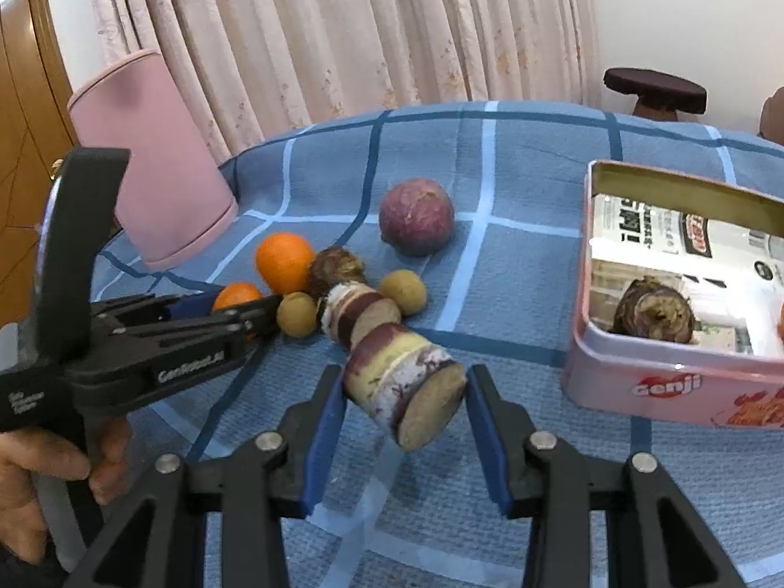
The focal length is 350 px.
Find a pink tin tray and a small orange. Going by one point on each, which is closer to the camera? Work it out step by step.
Pink tin tray: pixel (666, 381), depth ≈ 10.1 cm
Small orange: pixel (285, 258), depth ≈ 20.2 cm
Comparison: 10.1 < 20.2
Answer: pink tin tray
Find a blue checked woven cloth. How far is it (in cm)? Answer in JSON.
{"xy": [406, 549], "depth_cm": 10.5}
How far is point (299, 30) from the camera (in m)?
0.821
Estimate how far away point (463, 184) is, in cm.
27.0
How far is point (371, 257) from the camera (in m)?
0.248
